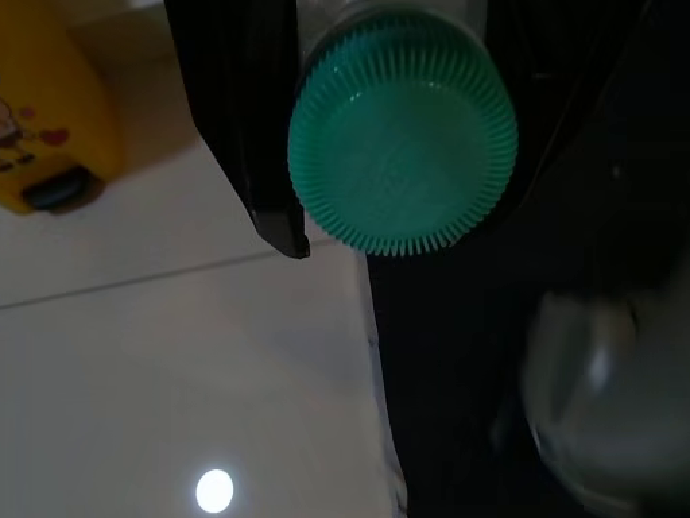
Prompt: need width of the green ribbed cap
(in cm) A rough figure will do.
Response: 3 cm

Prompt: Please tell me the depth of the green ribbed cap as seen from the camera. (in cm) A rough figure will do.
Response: 7 cm

